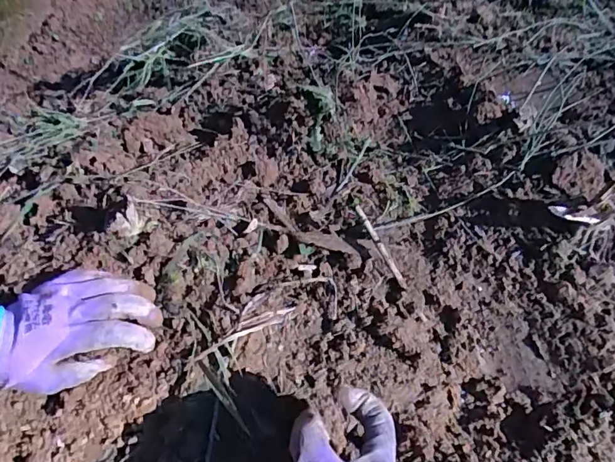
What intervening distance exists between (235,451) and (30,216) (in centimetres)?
33.0

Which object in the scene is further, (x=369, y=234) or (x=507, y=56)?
(x=507, y=56)

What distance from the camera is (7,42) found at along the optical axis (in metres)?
0.97

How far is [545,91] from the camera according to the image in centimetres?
67.4

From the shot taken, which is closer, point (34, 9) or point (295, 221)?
point (295, 221)

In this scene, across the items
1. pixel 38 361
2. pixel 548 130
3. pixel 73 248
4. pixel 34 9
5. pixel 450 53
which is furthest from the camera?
pixel 34 9

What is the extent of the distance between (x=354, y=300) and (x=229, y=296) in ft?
0.41

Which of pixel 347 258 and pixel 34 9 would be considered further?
pixel 34 9

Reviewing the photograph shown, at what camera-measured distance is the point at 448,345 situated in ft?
1.62

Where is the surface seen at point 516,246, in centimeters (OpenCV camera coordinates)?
(23.0, 1.7, 52.9)

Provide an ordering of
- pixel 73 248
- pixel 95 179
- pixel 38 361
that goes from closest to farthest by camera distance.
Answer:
pixel 38 361 → pixel 73 248 → pixel 95 179

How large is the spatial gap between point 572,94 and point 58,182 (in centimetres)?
68.0

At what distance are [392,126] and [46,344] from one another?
47.9 cm

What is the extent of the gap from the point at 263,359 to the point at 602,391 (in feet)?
1.08

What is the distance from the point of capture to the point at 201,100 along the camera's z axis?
0.69 metres

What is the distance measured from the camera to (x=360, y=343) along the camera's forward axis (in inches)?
17.99

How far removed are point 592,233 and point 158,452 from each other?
472mm

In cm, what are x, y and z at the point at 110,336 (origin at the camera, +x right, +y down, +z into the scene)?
(-16.5, 8.8, 40.3)

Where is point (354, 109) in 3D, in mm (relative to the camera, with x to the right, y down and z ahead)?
(62, -162, 642)

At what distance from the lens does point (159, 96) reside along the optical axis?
0.69 metres

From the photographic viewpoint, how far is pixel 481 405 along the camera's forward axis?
475 millimetres

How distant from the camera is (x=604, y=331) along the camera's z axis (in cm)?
48.6

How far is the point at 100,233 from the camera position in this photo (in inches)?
18.86
